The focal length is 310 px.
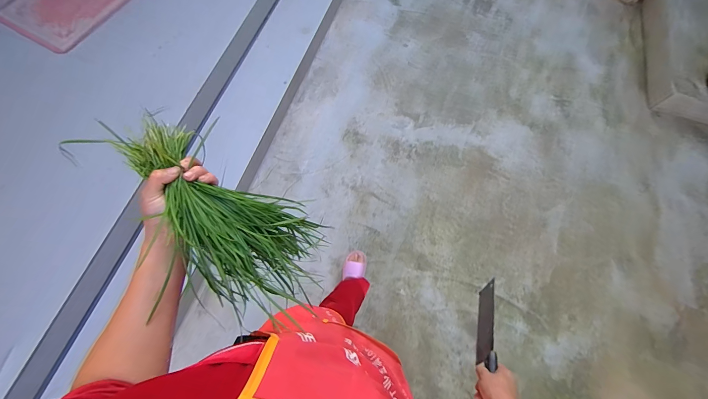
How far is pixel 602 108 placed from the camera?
1.960 m

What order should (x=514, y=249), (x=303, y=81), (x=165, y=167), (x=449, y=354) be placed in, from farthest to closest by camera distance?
(x=303, y=81) > (x=514, y=249) > (x=449, y=354) > (x=165, y=167)

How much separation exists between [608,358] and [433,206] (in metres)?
1.042

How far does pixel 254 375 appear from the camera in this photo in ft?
0.797

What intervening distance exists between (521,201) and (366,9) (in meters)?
1.596

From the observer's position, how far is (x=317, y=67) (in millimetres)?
1898

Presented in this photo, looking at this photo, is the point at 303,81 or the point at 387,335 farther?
the point at 303,81

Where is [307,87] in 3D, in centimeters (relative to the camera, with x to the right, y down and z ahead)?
(-27.3, -66.0, 182.7)

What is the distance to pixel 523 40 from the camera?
2.140 m

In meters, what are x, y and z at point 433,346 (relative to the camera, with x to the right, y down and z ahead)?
(0.355, 0.661, 1.396)

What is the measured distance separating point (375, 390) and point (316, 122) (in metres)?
1.600

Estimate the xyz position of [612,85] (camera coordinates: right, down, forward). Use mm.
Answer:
(1663, -733, 2002)

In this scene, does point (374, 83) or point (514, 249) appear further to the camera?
point (374, 83)

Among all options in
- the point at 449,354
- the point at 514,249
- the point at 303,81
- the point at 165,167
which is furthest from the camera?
the point at 303,81

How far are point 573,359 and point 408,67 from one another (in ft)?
5.803

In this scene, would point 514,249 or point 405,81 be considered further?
point 405,81

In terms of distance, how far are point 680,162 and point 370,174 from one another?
1.777 metres

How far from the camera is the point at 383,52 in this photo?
196.3cm

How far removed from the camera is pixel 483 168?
1.746 metres

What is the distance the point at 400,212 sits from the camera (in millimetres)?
1627

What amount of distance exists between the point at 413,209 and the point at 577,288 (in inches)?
35.02

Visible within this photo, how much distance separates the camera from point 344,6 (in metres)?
2.120

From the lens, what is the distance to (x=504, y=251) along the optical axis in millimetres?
1580
